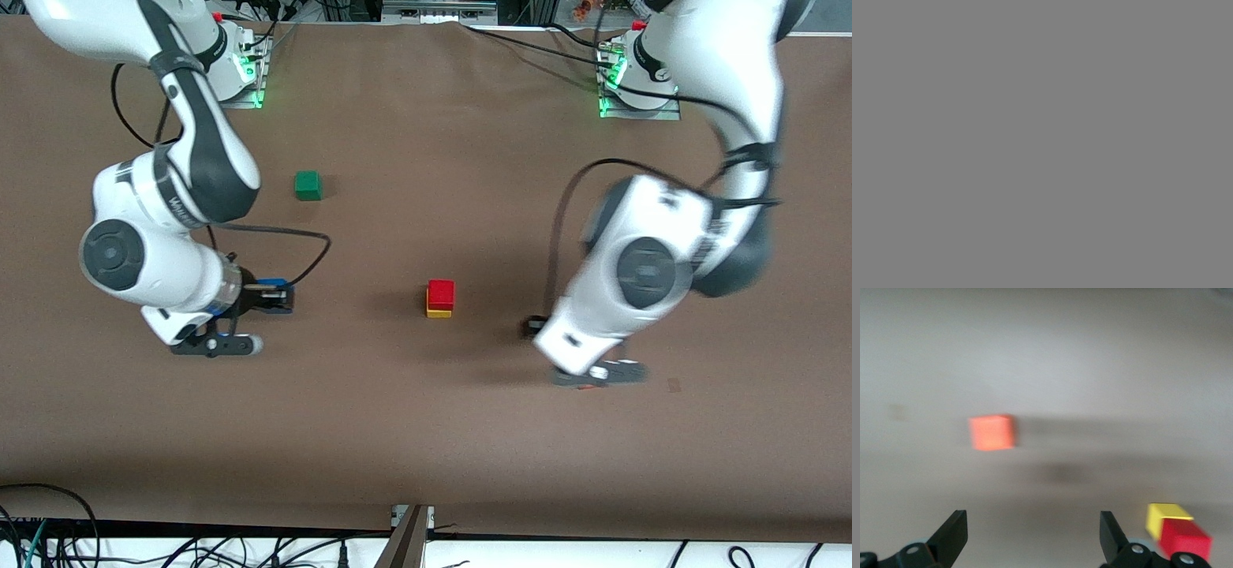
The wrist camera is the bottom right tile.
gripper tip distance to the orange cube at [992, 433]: 0.21 m
